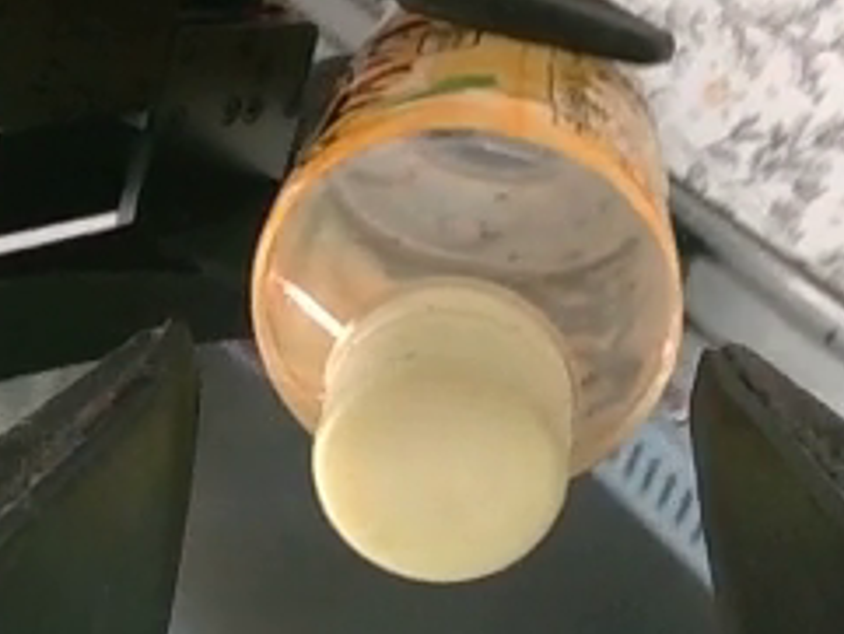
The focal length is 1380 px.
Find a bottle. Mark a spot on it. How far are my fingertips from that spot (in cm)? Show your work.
Where the fingertips would meet: at (442, 364), depth ≈ 14.9 cm
Bottle: at (464, 281), depth ≈ 17.5 cm
Forward = object depth - fingertip depth = 17.5 - 14.9 = 2.6 cm
Right of the fingertips ≈ 0.2 cm
Down from the fingertips ≈ -0.7 cm
Straight-line distance = √(forward² + right² + down²) = √(2.6² + 0.2² + (-0.7)²) = 2.7 cm
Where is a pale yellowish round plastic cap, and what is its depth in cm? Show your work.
Pixel: (446, 422)
Edge pixels: (443, 285), (443, 579)
Size in pixels = 579 - 285 = 294 px
True size ≈ 3.4 cm
Distance from the camera = focal length × true size / size in pixels = 1380 × 3.4 / 294 = 16.0 cm
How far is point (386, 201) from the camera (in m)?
0.188
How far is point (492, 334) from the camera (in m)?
0.160
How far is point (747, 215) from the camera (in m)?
0.547
